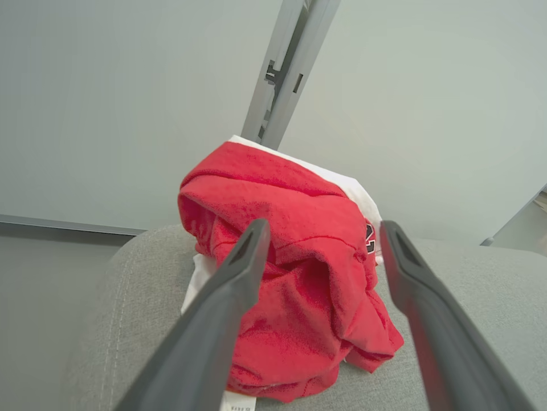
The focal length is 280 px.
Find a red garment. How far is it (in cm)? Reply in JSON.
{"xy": [317, 323], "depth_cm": 17.1}
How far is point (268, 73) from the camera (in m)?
0.50
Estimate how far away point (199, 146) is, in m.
0.54
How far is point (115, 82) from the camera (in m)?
0.43
